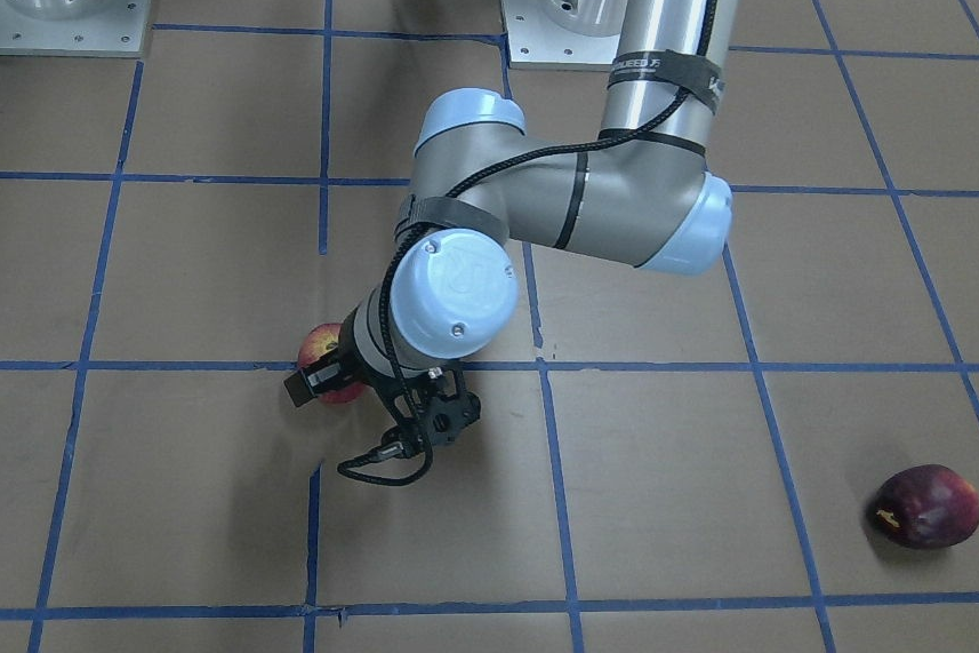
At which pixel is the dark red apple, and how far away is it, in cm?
(923, 506), 74.3 cm
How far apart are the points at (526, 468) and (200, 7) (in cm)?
74.9
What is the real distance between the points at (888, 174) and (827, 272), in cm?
19.0
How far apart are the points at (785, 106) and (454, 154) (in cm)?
71.9
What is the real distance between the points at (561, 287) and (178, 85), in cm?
55.1
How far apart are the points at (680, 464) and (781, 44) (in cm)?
64.8
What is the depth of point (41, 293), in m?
0.882
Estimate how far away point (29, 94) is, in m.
1.020
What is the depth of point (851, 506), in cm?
80.6
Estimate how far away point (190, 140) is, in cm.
99.5
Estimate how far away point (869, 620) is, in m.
0.753
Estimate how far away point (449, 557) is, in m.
0.764
